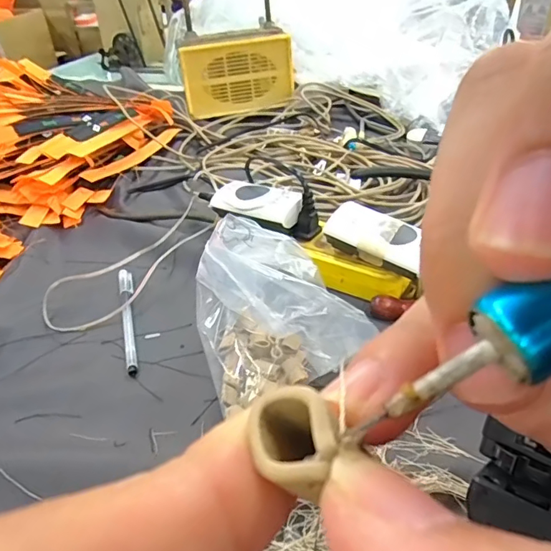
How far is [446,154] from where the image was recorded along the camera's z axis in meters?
0.069

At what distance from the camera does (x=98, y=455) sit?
317 millimetres

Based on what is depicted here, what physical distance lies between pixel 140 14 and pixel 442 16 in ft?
3.176

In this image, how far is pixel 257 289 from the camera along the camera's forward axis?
0.307 meters

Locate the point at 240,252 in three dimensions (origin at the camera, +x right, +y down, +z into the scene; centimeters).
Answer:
(-2.4, -1.6, 33.8)

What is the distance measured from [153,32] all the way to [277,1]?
0.580 m

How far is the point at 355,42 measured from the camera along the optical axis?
97.1cm

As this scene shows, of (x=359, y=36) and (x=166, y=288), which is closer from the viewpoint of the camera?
(x=166, y=288)

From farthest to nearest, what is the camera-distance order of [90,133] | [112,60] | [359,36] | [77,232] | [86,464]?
1. [112,60]
2. [359,36]
3. [90,133]
4. [77,232]
5. [86,464]

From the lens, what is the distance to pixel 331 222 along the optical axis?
16.62 inches

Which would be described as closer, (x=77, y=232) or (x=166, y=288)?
(x=166, y=288)

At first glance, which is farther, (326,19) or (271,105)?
(326,19)

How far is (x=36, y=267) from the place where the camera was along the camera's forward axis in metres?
0.496

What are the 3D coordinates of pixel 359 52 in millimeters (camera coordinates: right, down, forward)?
(167, -441, 970)

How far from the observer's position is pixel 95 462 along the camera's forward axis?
0.313m

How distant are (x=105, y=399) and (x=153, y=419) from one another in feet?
0.148

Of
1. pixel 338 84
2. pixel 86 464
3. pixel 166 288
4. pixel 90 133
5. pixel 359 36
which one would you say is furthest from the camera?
pixel 359 36

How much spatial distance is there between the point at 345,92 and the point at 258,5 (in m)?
0.252

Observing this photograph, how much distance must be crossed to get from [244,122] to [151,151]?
0.161 metres

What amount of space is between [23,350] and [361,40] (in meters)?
0.845

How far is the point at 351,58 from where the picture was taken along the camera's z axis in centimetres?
99.2

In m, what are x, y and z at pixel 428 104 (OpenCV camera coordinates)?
(0.228, -0.255, 0.733)

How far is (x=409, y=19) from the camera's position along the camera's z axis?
854 mm
